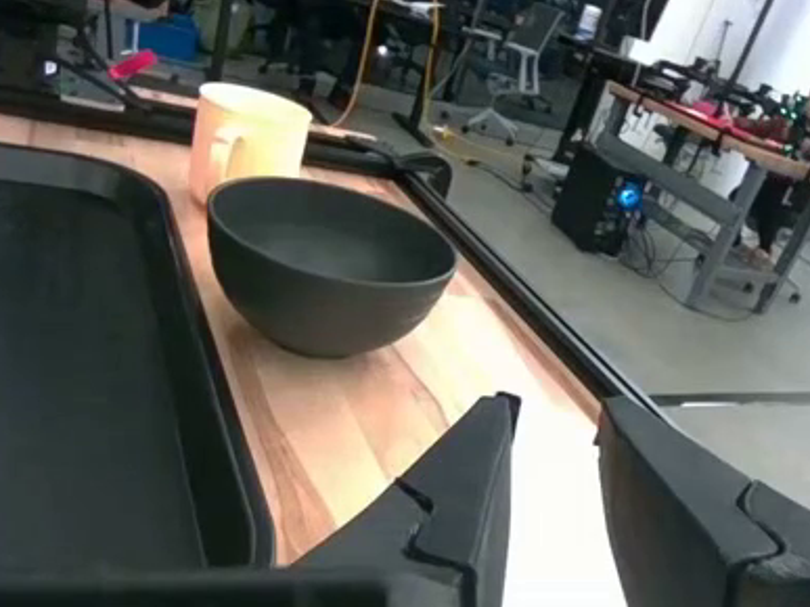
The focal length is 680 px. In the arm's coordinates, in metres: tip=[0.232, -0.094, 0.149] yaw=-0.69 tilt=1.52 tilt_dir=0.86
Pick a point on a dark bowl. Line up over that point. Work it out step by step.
Dark bowl: pixel (302, 281)
Spot straight below the gripper: below the image
Gap right in the image ≈ -0.091 m
Gap up in the image ≈ 0.232 m
Image right, in the arm's axes = (cos(yaw), sin(yaw)) = (cos(-0.69), sin(-0.69)) = (0.771, -0.637)
Image up, in the arm's axes = (-sin(yaw), cos(yaw)) = (0.637, 0.771)
Move = gap right × image right + gap up × image up = -0.091 × (0.771, -0.637) + 0.232 × (0.637, 0.771) = (0.078, 0.237) m
Goal = tip + move = (0.232, -0.094) + (0.078, 0.237) = (0.310, 0.143) m
Distance to move = √(0.078² + 0.237²) = 0.250 m
Lined up before the move (within 0.02 m)? 0.250 ≥ 0.02, so no
